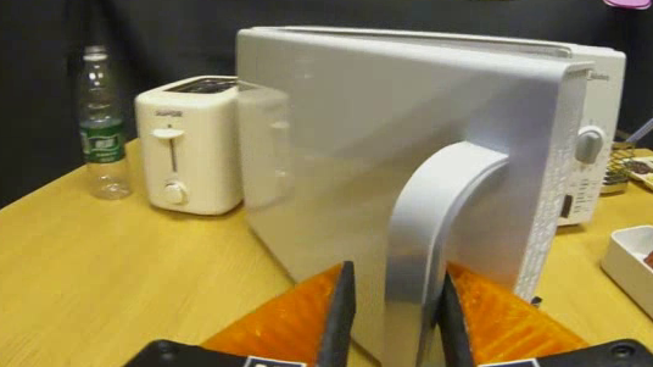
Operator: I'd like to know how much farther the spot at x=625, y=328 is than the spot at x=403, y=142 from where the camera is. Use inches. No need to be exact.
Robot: 3 in
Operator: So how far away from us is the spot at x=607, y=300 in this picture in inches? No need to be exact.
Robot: 11 in
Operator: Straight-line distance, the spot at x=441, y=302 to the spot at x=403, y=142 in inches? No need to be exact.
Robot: 3 in
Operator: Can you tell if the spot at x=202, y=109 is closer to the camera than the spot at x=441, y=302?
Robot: No
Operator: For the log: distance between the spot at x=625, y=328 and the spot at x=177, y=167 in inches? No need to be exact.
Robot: 19 in
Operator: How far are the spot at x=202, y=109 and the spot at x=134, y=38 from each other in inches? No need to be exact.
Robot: 19 in
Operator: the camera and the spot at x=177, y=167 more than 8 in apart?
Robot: Yes
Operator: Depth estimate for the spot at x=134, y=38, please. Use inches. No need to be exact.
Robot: 28 in
